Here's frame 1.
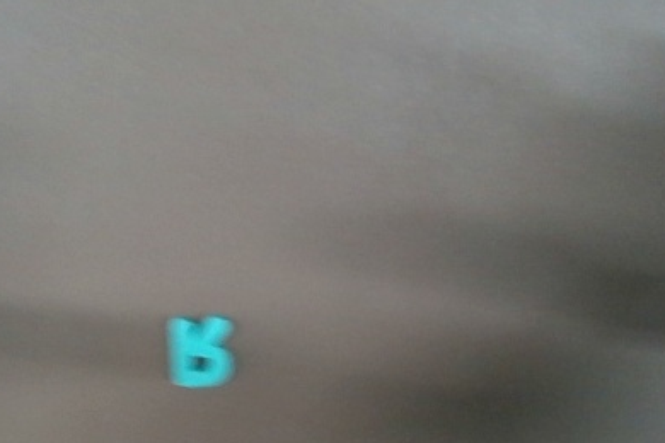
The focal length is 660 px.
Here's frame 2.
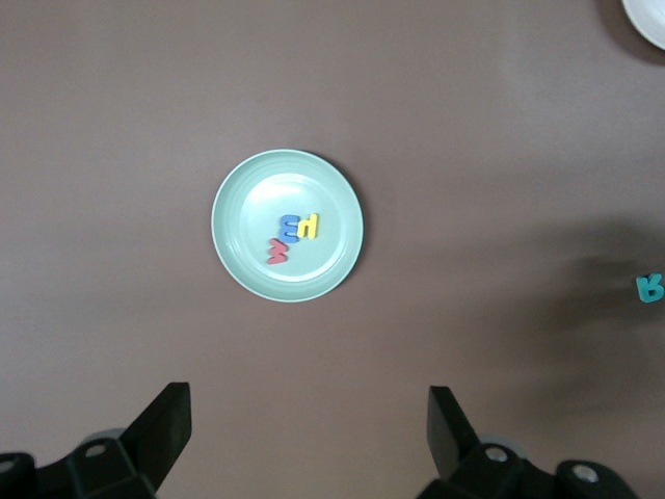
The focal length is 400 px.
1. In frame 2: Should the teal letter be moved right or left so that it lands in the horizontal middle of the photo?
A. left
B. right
A. left
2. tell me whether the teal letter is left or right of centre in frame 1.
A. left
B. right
A. left
